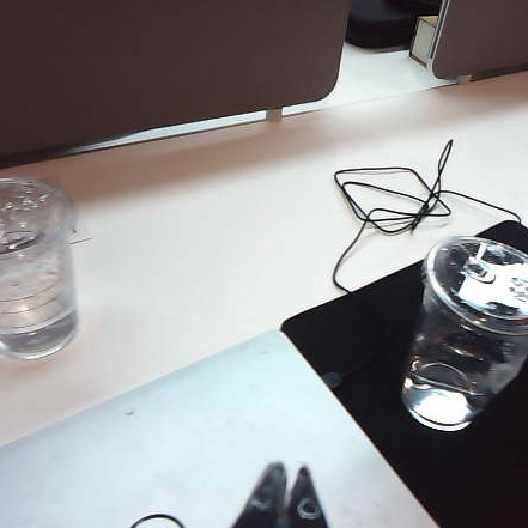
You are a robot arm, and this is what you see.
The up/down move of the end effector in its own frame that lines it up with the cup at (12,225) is 7.8cm down.
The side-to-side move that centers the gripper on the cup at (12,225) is 22.3cm left.
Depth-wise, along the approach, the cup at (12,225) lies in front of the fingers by 27.9cm.
